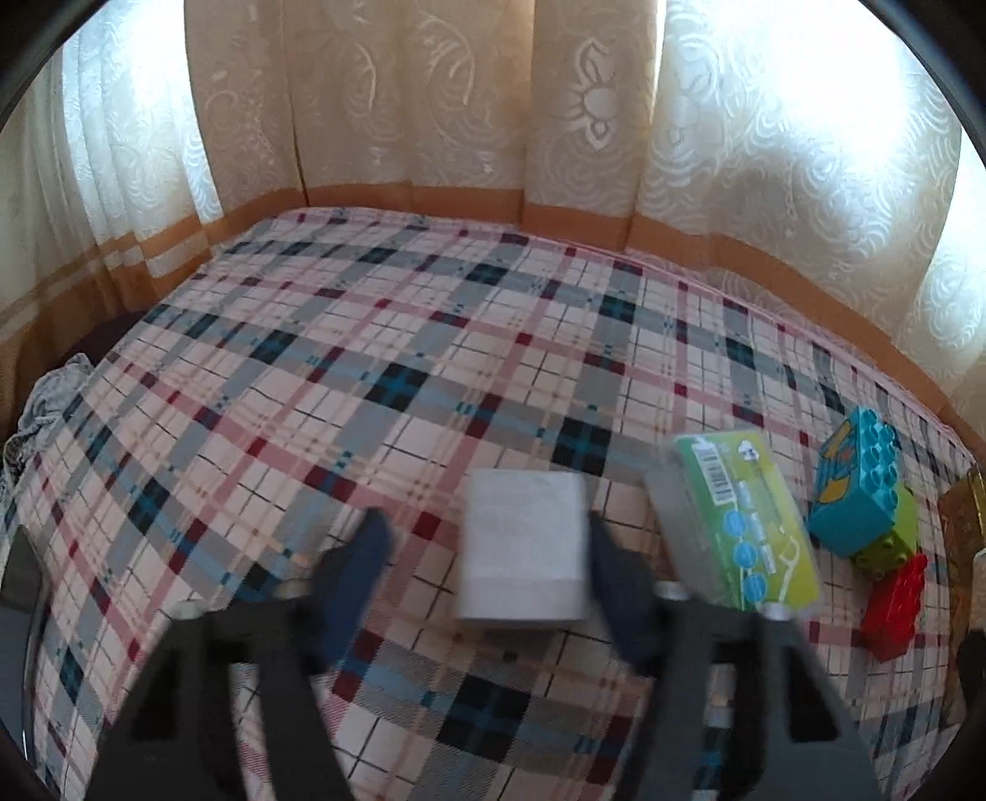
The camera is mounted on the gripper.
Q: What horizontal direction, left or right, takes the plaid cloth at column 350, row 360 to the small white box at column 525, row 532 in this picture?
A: right
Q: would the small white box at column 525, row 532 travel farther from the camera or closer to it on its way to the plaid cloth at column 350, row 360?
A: farther
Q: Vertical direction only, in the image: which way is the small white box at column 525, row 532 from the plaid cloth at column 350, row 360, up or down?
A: down
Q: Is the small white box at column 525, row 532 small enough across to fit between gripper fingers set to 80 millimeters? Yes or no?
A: yes
